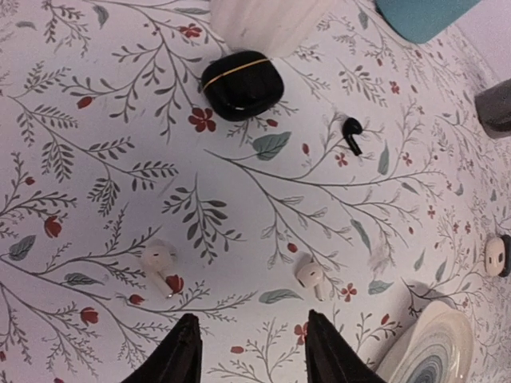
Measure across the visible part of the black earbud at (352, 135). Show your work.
Actual size: about 2.8 cm
Edge pixels: (352, 117), (352, 152)
Size in pixels = 152 - 117 = 35 px
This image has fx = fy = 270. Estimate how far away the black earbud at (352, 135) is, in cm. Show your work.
Distance = focal length * actual size / size in pixels = 270 * 2.8 / 35 = 21.6 cm
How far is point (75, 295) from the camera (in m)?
0.128
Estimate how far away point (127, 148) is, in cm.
15.3
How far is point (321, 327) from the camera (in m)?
0.080
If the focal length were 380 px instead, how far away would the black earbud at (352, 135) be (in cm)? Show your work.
Distance = focal length * actual size / size in pixels = 380 * 2.8 / 35 = 30.4 cm
